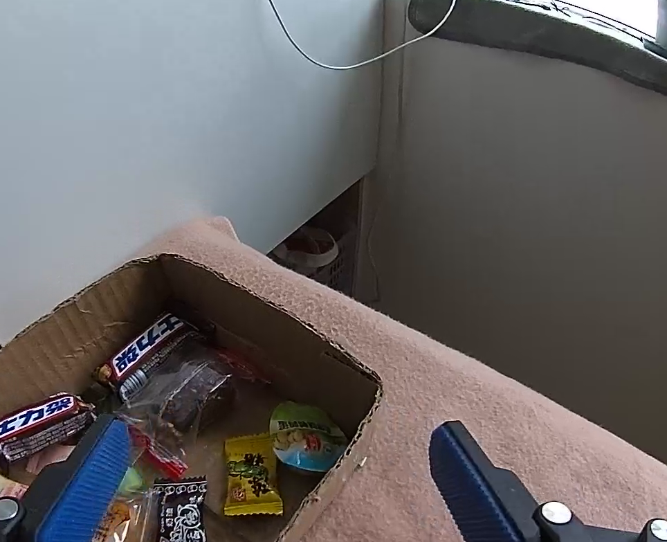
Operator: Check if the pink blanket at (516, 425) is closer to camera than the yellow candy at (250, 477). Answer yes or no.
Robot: No.
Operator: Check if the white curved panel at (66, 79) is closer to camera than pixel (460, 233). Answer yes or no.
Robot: Yes.
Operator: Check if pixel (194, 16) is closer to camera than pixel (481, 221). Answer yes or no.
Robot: Yes.
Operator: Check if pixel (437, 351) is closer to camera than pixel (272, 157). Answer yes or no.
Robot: Yes.
